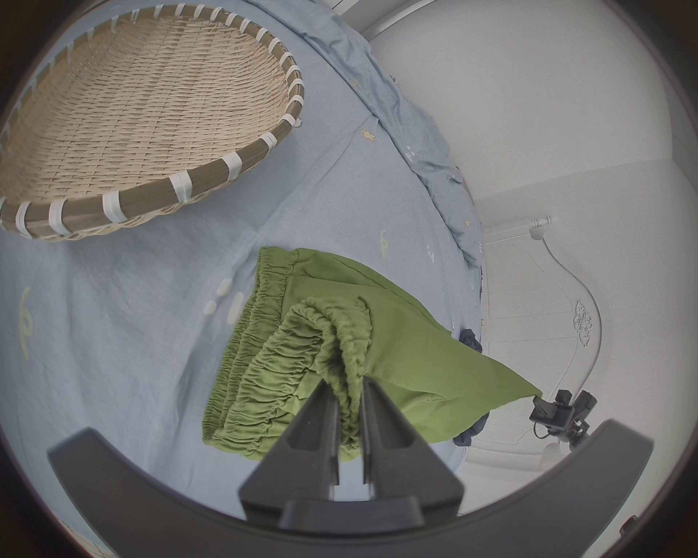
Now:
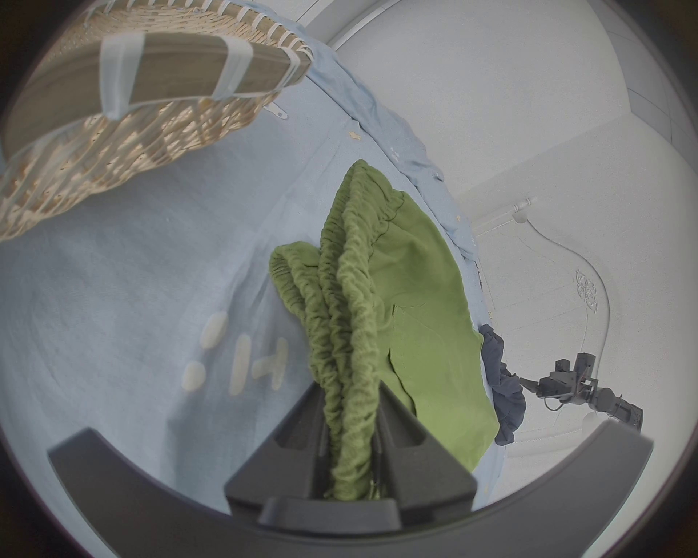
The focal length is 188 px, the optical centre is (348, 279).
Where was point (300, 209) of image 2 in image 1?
[292, 213]
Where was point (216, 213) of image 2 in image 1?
[233, 217]
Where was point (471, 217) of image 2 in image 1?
[489, 222]
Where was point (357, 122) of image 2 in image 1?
[376, 119]
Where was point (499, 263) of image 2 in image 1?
[504, 274]
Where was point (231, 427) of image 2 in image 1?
[223, 342]
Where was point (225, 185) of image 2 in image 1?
[240, 196]
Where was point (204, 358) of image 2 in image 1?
[217, 300]
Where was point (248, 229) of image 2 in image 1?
[252, 229]
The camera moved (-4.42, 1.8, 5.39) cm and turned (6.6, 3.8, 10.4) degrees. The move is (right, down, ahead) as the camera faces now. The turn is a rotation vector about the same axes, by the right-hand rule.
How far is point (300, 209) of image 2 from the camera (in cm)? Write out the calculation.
Match in image 1: (292, 213)
Lens distortion: small
Corrected for the turn = (292, 213) rotated by (-6.6, -3.8, -10.4) degrees = (271, 247)
Parallax in y = 247 - 209 = 38 px
Pixels from centre = 247 - 279 = -32 px
Depth = (focal length * move down - pixels from centre * move ahead) / parallax = (188 * 1.8 - (-32) * 5.39) / 38 = (338.4 - (-172.48)) / 38 = 510.88 / 38 = 13.4 cm
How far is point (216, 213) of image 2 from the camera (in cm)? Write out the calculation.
Match in image 1: (233, 217)
Lens distortion: too large to triangulate
Depth ≈ 8.4 cm
